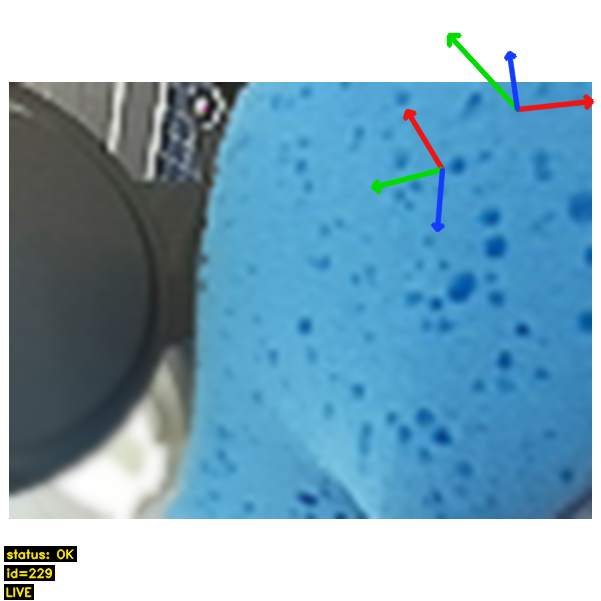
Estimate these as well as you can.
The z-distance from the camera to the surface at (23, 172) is 6.2 inches.
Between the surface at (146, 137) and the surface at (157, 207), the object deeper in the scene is the surface at (146, 137).
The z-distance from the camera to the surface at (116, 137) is 50.2 inches.
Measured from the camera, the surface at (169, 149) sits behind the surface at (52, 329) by 40.1 inches.
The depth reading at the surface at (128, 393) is 6.9 inches.
